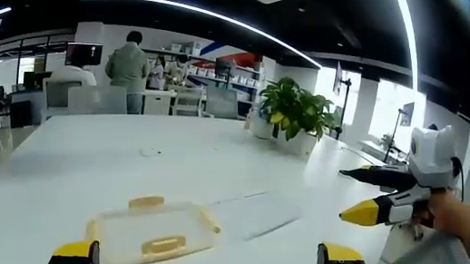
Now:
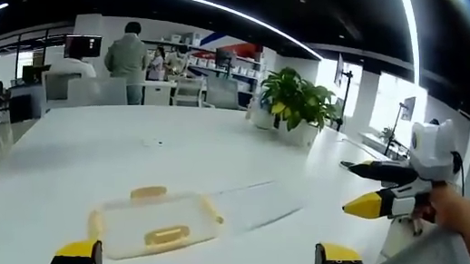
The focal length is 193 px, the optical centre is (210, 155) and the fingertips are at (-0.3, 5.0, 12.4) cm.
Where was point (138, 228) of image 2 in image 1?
[135, 237]
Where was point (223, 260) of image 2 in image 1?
out of view
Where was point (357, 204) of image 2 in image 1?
[354, 211]
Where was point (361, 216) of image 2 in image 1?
[358, 223]
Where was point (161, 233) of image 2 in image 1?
[157, 243]
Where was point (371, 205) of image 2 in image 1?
[368, 212]
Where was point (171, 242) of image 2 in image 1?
[168, 252]
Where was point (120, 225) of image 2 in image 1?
[117, 234]
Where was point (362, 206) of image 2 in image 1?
[359, 213]
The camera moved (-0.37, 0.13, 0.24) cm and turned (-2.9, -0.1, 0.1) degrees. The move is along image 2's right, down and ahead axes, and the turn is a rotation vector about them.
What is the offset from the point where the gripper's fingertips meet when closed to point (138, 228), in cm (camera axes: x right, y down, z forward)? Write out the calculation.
In image 1: (135, 237)
Lens distortion: too large to triangulate
Estimated depth ≈ 25.2 cm
Right of the camera ≈ -10.4 cm
Down from the camera ≈ 10.5 cm
Offset = (right, down, depth) - fingertips = (-10.4, 10.5, 25.2) - (-0.3, 5.0, 12.4) = (-10.1, 5.5, 12.8) cm
If I closed now, would that point be between the fingertips? no
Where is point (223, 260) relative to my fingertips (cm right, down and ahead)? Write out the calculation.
In image 1: out of view, so can't triangulate
Estimated depth ≈ 22.7 cm
Right of the camera ≈ 1.8 cm
Down from the camera ≈ 13.9 cm
Offset = (right, down, depth) - fingertips = (1.8, 13.9, 22.7) - (-0.3, 5.0, 12.4) = (2.1, 8.9, 10.3) cm
If I closed now, would that point be between the fingertips? no
